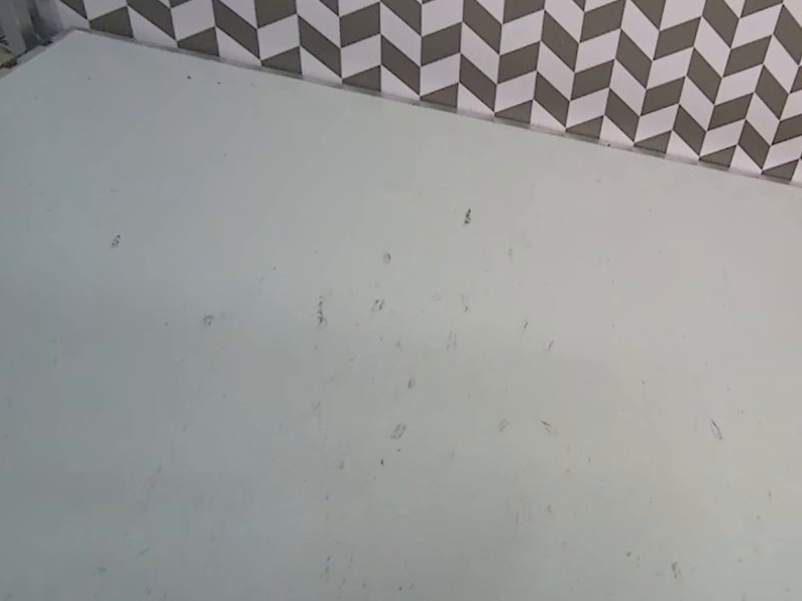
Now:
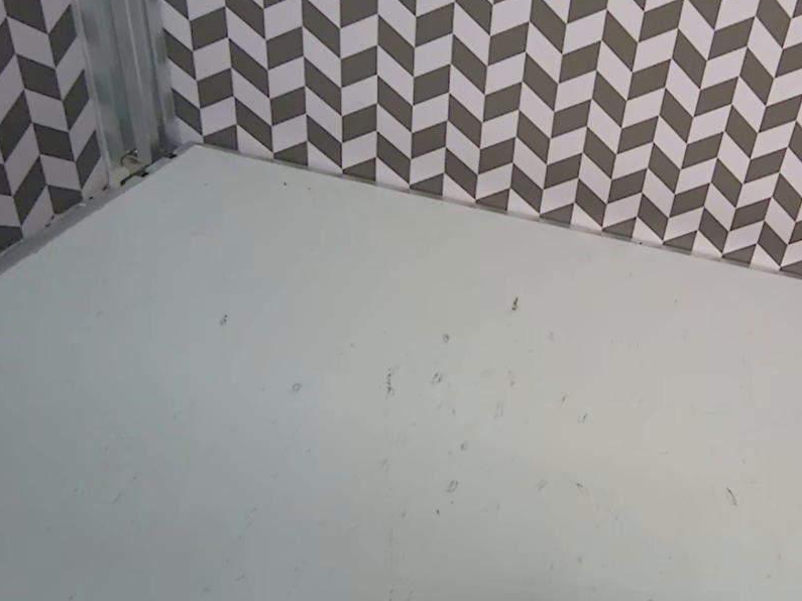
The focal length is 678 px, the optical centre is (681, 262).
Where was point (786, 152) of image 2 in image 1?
[771, 41]
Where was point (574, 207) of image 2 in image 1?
[533, 104]
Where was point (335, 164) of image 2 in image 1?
[251, 55]
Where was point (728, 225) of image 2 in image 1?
[706, 124]
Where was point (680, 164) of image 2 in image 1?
[652, 55]
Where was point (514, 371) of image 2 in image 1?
[468, 294]
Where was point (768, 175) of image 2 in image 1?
[750, 68]
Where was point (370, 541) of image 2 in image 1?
[301, 497]
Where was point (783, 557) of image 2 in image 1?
[770, 491]
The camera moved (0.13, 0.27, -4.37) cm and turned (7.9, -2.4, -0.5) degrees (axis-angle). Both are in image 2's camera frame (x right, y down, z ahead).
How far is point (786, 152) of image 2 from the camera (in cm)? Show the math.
Match in image 1: (771, 41)
Lens distortion: small, but non-square pixels can throw off triangulation
Depth ≈ 51.9 cm
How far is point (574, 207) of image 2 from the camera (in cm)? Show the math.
Match in image 1: (533, 104)
Lens distortion: small, but non-square pixels can throw off triangulation
Depth ≈ 53.4 cm
